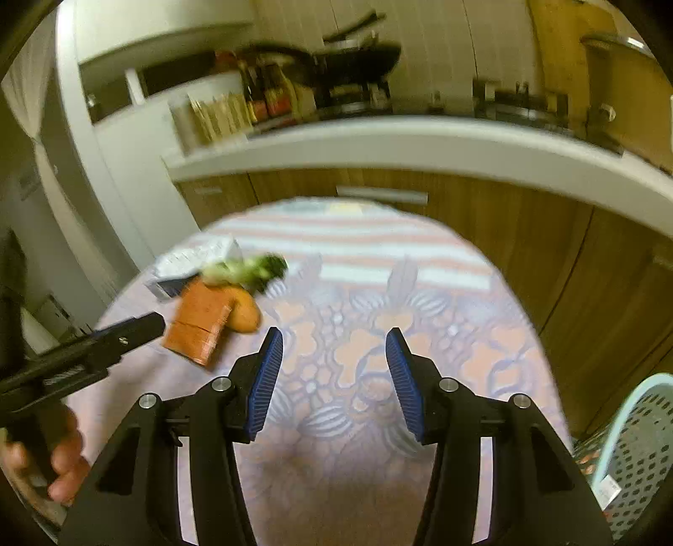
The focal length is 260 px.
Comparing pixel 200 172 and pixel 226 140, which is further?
pixel 226 140

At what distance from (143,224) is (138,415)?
81.7 centimetres

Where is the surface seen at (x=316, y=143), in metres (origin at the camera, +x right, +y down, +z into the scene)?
(-0.028, -0.191, 0.345)

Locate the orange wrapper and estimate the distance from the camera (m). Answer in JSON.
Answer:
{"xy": [206, 324], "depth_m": 0.201}

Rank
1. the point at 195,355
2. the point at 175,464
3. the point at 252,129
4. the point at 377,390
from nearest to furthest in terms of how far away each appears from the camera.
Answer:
the point at 175,464 < the point at 377,390 < the point at 195,355 < the point at 252,129

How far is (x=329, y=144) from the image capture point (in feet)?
1.100

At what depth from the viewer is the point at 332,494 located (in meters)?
0.117

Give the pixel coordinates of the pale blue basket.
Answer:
(631,454)

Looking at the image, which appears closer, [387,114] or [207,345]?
[207,345]

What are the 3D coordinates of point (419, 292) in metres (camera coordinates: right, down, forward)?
(0.073, 0.017, 0.217)

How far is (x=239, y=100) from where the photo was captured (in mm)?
702

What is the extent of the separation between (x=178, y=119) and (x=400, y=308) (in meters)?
0.801

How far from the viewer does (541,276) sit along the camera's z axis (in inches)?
11.39

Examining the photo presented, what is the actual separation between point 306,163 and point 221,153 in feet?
0.748

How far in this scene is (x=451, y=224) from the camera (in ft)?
1.084

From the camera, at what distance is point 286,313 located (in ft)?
0.785

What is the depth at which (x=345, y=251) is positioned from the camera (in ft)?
0.939

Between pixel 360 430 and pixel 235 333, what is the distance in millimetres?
148

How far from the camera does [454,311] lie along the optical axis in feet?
0.644
